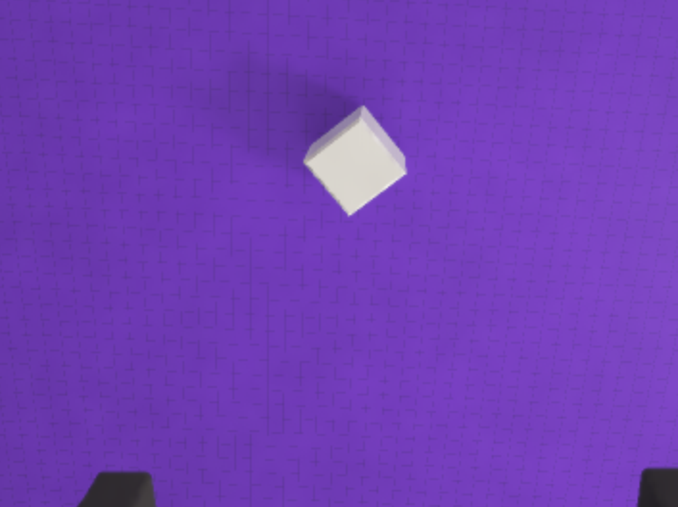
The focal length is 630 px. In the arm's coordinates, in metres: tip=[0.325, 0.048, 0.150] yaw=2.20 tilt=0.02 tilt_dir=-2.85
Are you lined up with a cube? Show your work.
Cube: pixel (356, 160)
Going straight down, the gripper lands at: (392, 199)
Offset right in the image ≈ -0.015 m
Offset up in the image ≈ 0.028 m
Image right, in the arm's axes = (cos(yaw), sin(yaw)) = (cos(2.20), sin(2.20)) = (-0.589, 0.808)
Image up, in the arm's axes = (-sin(yaw), cos(yaw)) = (-0.808, -0.589)
Move = offset right · image right + offset up · image up = -0.015 · (-0.589, 0.808) + 0.028 · (-0.808, -0.589) = (-0.014, -0.029) m
Target = tip + move = (0.325, 0.048) + (-0.014, -0.029) = (0.311, 0.019) m
Distance to move = √((-0.014)² + (-0.029)²) = 0.032 m
Lined up (within 0.02 m)? 0.032 ≥ 0.02, so no
